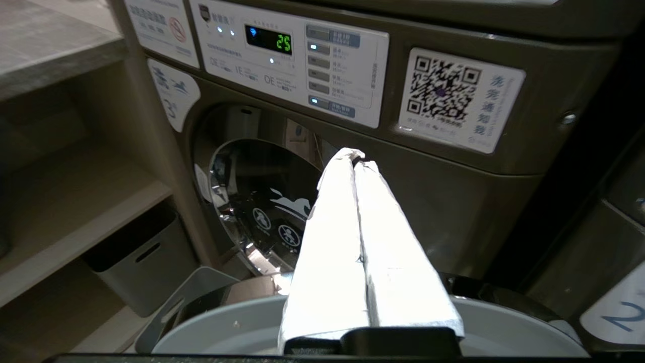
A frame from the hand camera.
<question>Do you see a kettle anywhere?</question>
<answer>No</answer>
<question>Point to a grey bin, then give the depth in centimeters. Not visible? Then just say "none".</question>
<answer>[141, 261], 93.5 centimetres</answer>
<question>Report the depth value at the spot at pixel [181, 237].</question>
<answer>100.2 centimetres</answer>
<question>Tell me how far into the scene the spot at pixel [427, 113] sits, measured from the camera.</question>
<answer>32.2 centimetres</answer>
